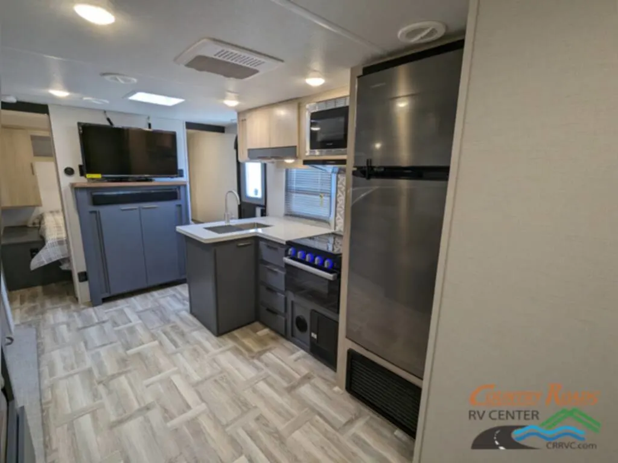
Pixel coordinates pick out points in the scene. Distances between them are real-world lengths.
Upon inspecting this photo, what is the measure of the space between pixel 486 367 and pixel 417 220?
0.69 meters

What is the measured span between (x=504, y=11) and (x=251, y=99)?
2.14 metres

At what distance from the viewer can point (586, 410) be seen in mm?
784

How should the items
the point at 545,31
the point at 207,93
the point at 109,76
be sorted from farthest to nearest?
the point at 207,93 → the point at 109,76 → the point at 545,31

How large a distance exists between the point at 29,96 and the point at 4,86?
356mm

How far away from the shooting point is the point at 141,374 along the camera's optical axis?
7.09ft

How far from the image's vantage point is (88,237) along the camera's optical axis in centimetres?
306

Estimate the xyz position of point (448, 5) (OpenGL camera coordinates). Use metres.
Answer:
(0.54, 0.87, -1.10)

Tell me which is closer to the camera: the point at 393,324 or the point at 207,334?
the point at 393,324

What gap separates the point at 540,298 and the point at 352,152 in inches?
45.5

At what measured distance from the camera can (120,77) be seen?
79.3 inches

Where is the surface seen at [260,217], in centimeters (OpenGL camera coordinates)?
(-61, 18, -360)

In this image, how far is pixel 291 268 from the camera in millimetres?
2385

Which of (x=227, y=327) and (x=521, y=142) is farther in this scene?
(x=227, y=327)

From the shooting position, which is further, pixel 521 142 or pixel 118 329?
pixel 118 329

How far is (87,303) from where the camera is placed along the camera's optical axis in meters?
3.26

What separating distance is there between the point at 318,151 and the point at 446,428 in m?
1.88

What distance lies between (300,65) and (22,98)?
2.76 meters

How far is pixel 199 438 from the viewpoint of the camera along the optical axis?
1.66m

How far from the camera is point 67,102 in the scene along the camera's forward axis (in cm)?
280

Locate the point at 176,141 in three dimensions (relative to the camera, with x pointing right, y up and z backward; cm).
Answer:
(-166, 113, -359)

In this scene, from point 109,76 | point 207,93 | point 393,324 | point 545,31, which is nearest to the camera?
point 545,31

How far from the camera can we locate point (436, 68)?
4.24ft
